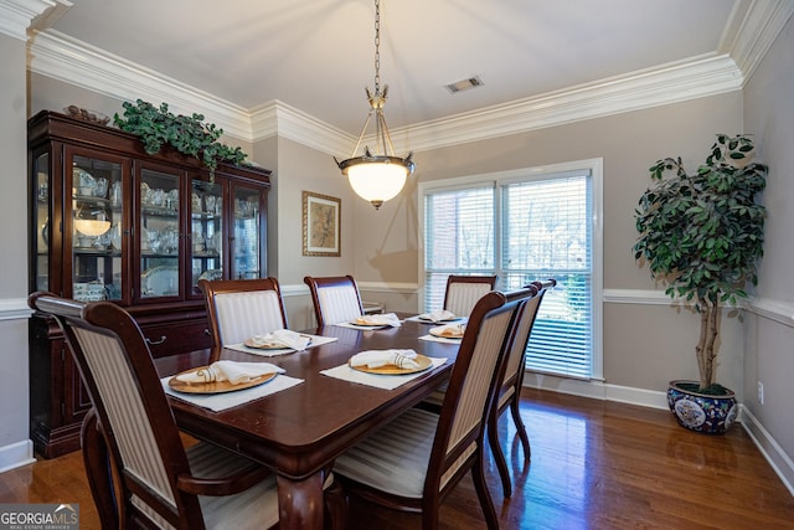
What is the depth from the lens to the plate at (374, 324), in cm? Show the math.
Opposite edges: (350, 322), (394, 326)
Real span parallel to the image plane: about 27.8 cm
Span in the image = sqrt((394 - 350)^2 + (326 - 322)^2) = 44 px
Focal length: about 380 px
Depth = focal length * real span / span in the image = 380 * 27.8 / 44 = 240.1 cm
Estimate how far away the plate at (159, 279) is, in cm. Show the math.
Opposite edges: (140, 281), (178, 281)
Real span parallel to the image plane: about 28.2 cm
Span in the image = 178 - 140 = 38 px
Depth = focal length * real span / span in the image = 380 * 28.2 / 38 = 282.0 cm
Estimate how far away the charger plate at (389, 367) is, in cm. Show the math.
Opposite edges: (350, 367), (431, 361)
Real span parallel to the image plane: about 30.2 cm
Span in the image = sqrt((431 - 350)^2 + (367 - 361)^2) = 81 px
Depth = focal length * real span / span in the image = 380 * 30.2 / 81 = 141.7 cm
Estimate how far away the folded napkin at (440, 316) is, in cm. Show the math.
Opposite edges: (419, 318), (454, 314)
Real span parallel to the image plane: about 24.6 cm
Span in the image = sqrt((454 - 419)^2 + (318 - 314)^2) = 35 px
Depth = focal length * real span / span in the image = 380 * 24.6 / 35 = 267.1 cm
